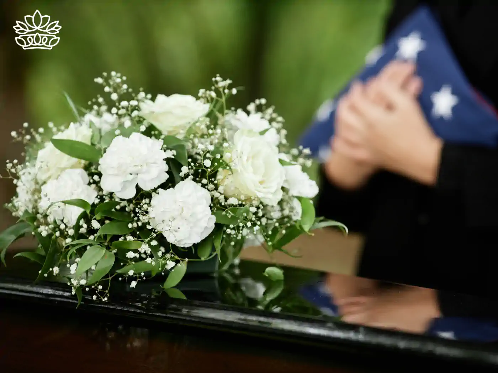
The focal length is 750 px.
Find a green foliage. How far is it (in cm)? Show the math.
Location: (78, 150)
Edge pixels: (50, 140), (99, 157)
Size in pixels = sqrt((99 - 50)^2 + (157 - 140)^2) = 52 px
Physical size: about 6.0 cm
Depth = focal length * physical size / size in pixels = 750 * 6.0 / 52 = 86.5 cm
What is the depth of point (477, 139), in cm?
118.1
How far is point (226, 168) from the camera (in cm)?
86.6
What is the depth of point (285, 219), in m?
0.930
